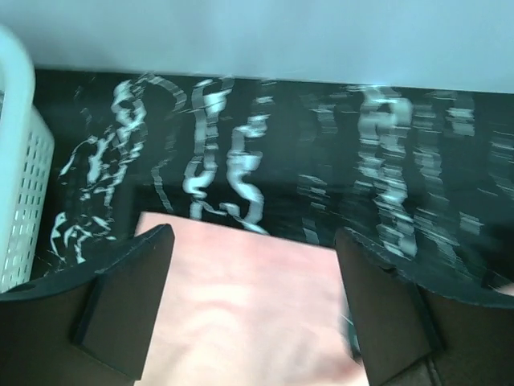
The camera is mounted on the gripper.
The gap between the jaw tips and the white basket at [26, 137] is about 5.4in.
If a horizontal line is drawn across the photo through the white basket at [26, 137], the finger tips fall below it.
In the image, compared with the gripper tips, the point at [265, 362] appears lower.
